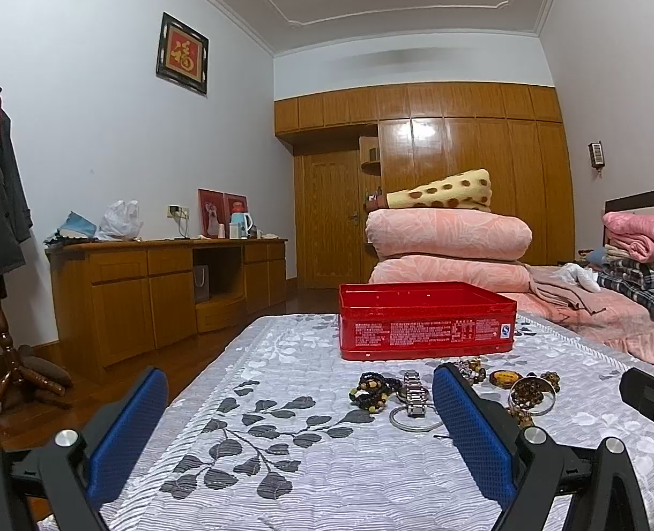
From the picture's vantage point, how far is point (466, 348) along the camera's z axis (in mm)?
394

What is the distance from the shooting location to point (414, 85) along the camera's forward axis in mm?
3385

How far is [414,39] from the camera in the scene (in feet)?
10.935

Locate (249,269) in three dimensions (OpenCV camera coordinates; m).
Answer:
(-0.614, 0.033, 2.552)

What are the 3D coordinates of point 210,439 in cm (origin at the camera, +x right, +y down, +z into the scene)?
(-8.5, 13.1, 21.2)

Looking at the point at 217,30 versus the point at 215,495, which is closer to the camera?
the point at 215,495

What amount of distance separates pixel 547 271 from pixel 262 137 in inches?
128.79

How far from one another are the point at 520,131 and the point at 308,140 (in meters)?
2.719

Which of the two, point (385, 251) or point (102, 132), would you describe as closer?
point (385, 251)

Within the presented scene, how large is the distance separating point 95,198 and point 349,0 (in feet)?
10.656

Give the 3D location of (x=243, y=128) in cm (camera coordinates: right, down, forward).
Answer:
(-88.2, -148.8, 325.5)

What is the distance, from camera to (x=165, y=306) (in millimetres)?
1700

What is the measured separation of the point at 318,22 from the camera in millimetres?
3191

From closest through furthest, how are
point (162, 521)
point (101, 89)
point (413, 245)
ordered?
point (162, 521), point (413, 245), point (101, 89)

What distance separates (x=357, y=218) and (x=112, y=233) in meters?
3.109

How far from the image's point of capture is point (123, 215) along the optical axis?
1.517 metres

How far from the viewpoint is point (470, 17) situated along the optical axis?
2.841 metres

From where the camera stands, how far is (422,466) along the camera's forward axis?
0.185 metres

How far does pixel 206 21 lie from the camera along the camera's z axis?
2491 millimetres

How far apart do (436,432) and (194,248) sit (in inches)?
84.66

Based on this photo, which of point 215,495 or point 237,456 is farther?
point 237,456

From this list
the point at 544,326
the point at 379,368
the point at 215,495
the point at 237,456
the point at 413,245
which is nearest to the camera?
the point at 215,495

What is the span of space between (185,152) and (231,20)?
6.260 ft
